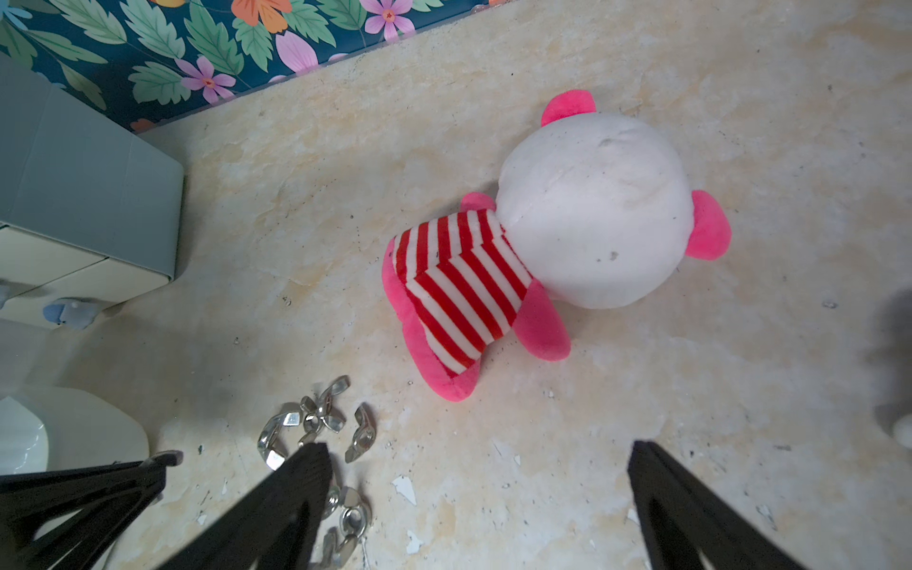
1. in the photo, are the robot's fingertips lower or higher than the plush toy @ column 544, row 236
lower
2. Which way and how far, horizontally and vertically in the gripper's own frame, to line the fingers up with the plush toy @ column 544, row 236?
right 4.0 cm, up 3.2 cm
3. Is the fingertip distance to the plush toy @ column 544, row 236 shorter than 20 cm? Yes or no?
yes
